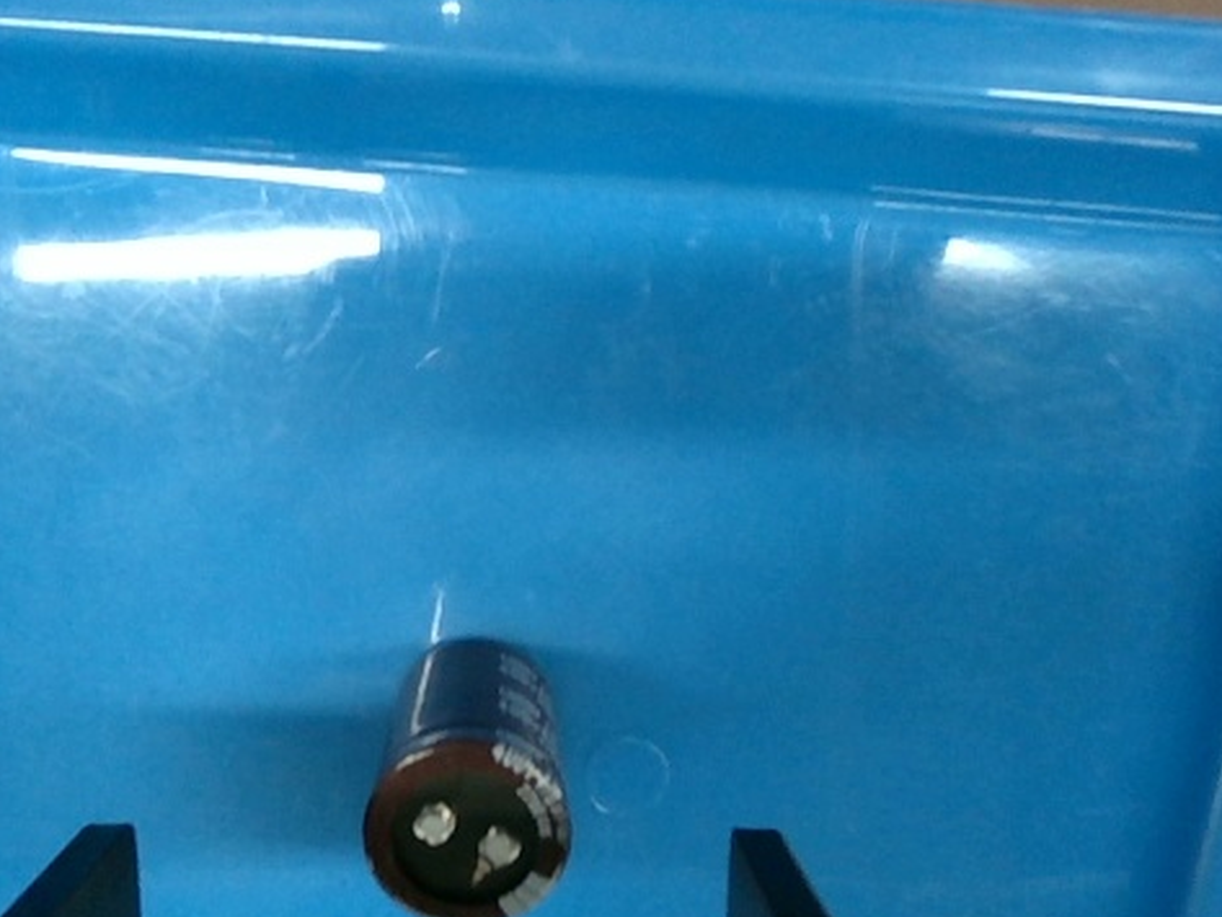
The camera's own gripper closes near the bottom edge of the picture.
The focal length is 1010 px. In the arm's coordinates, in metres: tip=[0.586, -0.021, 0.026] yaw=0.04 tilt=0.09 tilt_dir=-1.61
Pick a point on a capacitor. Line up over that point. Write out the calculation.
Capacitor: pixel (468, 807)
Where the gripper would land: (444, 804)
Gap right in the picture ≈ 0.007 m
Gap up in the picture ≈ 0.023 m
Picture right, in the arm's axes = (cos(yaw), sin(yaw)) = (cos(0.04), sin(0.04)) = (0.999, 0.040)
Picture up, in the arm's axes = (-sin(yaw), cos(yaw)) = (-0.040, 0.999)
Move = gap right * picture right + gap up * picture up = 0.007 * (0.999, 0.040) + 0.023 * (-0.040, 0.999) = (0.006, 0.023) m
Target = tip + move = (0.586, -0.021) + (0.006, 0.023) = (0.592, 0.002) m
Distance to move = sqrt(0.006^2 + 0.023^2) = 0.024 m
Lined up to begin with (within 0.02 m)? 0.024 >= 0.02, so no
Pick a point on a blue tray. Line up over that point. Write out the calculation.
Blue tray: pixel (174, 331)
Where the gripper would land: (444, 804)
Gap right in the picture ≈ -0.044 m
Gap up in the picture ≈ 0.091 m
Picture right, in the arm's axes = (cos(yaw), sin(yaw)) = (cos(0.04), sin(0.04)) = (0.999, 0.040)
Picture up, in the arm's axes = (-sin(yaw), cos(yaw)) = (-0.040, 0.999)
Move = gap right * picture right + gap up * picture up = -0.044 * (0.999, 0.040) + 0.091 * (-0.040, 0.999) = (-0.048, 0.089) m
Target = tip + move = (0.586, -0.021) + (-0.048, 0.089) = (0.538, 0.068) m
Distance to move = sqrt((-0.048)^2 + 0.089^2) = 0.101 m
Lined up to begin with (within 0.02 m)? 0.101 >= 0.02, so no
